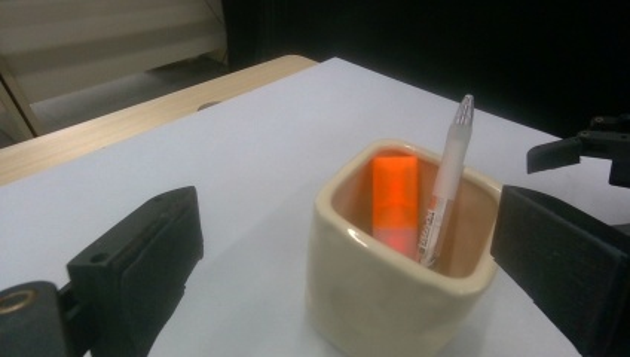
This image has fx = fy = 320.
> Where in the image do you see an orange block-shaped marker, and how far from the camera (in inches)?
(x=395, y=200), 7 inches
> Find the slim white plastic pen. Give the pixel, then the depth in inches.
(x=445, y=192), 7 inches
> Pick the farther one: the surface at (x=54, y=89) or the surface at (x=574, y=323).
the surface at (x=54, y=89)
